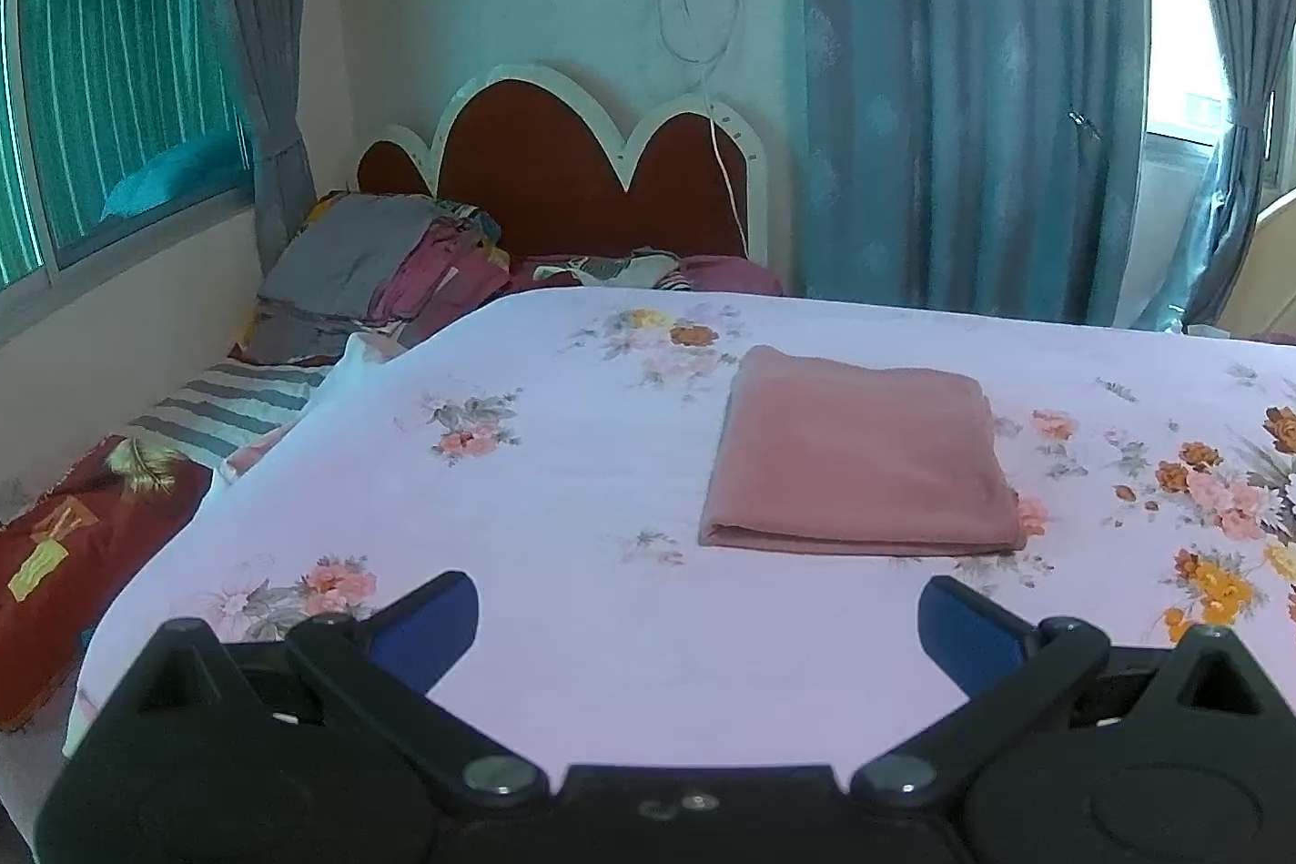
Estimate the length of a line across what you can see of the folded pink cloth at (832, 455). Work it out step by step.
True span ≈ 24.4 cm
Opposite edges: (719, 444), (1003, 473)
Span in the image = √((1003 - 719)² + (473 - 444)²) = 285 px
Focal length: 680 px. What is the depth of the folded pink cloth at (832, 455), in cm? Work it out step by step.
Depth = focal length · true span / span in the image = 680 · 24.4 / 285 = 58.2 cm
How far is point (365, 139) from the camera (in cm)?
202.5
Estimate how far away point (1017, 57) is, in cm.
131.3
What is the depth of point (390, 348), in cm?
135.7
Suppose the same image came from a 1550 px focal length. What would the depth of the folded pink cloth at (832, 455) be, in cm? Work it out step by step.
Depth = focal length · true span / span in the image = 1550 · 24.4 / 285 = 132.7 cm
